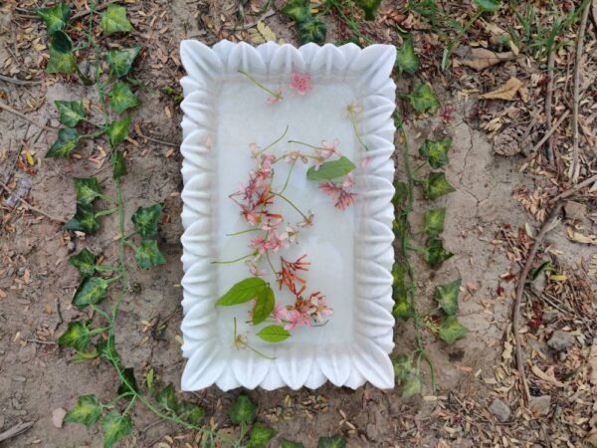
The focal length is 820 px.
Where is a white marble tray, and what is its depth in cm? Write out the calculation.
Pixel: (330, 235)
Edge pixels: (283, 47), (295, 387)
Apparent size = √((295 - 283)² + (387 - 47)²) = 340 px
True size ≈ 43.7 cm
Distance from the camera = focal length · true size / apparent size = 820 · 43.7 / 340 = 105.4 cm
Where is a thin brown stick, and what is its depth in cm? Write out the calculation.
Pixel: (520, 292)
Edge pixels: (526, 401), (558, 202)
Apparent size = √((558 - 526)² + (401 - 202)²) = 202 px
True size ≈ 28.1 cm
Distance from the camera = focal length · true size / apparent size = 820 · 28.1 / 202 = 114.1 cm
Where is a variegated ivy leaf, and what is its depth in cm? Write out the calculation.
Pixel: (436, 186)
Edge pixels: (423, 189), (449, 182)
Apparent size = √((449 - 423)² + (189 - 182)²) = 27 px
True size ≈ 3.6 cm
Distance from the camera = focal length · true size / apparent size = 820 · 3.6 / 27 = 109.3 cm
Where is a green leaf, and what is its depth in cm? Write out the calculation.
Pixel: (330, 170)
Edge pixels: (306, 177), (353, 163)
Apparent size = √((353 - 306)² + (177 - 163)²) = 49 px
True size ≈ 6.1 cm
Distance from the camera = focal length · true size / apparent size = 820 · 6.1 / 49 = 102.1 cm
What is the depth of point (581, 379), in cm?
113.6
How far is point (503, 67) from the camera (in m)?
1.15
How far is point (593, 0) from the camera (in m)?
1.15
